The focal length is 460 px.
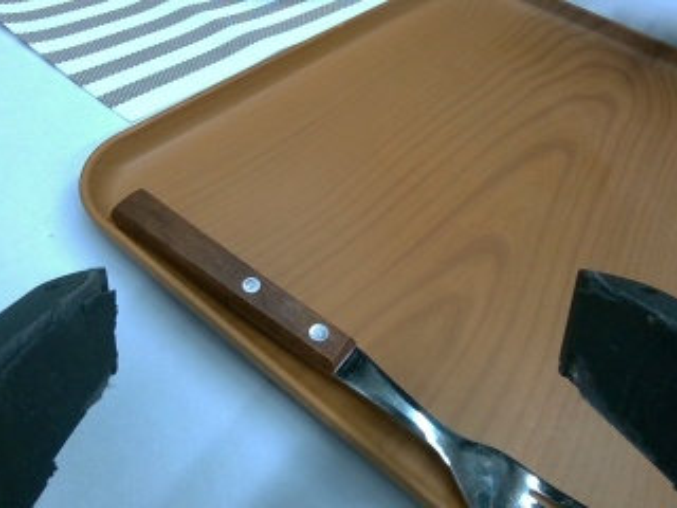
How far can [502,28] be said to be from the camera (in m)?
0.34

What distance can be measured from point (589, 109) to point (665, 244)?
0.11 meters

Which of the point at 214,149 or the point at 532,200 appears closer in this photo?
the point at 214,149

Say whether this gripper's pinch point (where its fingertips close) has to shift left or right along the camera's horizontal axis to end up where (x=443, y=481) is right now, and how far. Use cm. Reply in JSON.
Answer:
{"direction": "right", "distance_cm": 3.1}

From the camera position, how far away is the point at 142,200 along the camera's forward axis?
0.16 metres

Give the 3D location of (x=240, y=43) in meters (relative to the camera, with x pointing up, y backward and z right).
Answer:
(0.125, -0.267, -0.059)

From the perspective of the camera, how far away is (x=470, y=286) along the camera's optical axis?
18.4 cm

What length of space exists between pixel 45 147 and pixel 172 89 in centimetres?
7.0

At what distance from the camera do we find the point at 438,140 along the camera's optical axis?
23.9 cm

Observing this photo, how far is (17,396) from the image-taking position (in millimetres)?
56

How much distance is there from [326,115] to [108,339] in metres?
0.18

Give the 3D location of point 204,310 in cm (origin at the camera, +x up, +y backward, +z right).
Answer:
(-1.8, -14.2, -4.3)

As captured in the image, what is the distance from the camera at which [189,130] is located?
0.20 m

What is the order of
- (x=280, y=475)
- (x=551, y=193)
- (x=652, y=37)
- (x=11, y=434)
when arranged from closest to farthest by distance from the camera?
1. (x=11, y=434)
2. (x=280, y=475)
3. (x=551, y=193)
4. (x=652, y=37)

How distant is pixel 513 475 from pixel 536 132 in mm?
191

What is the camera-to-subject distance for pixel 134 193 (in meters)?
0.16

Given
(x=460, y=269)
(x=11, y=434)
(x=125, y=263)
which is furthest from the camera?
(x=460, y=269)

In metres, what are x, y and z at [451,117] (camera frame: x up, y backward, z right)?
(0.074, -0.255, 0.061)

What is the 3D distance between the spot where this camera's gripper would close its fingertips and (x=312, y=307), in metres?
0.05

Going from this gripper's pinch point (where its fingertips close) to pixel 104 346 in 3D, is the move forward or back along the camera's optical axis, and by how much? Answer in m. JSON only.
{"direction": "back", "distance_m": 0.033}

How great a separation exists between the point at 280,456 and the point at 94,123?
16.8cm

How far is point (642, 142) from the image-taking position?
0.28 meters

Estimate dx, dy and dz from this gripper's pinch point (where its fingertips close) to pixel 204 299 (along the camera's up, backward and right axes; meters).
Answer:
(-0.008, -0.039, -0.045)

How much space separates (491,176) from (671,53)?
8.89 inches

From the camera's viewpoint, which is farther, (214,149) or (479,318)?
(214,149)

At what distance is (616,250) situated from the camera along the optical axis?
0.706 ft

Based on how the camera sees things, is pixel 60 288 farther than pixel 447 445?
No
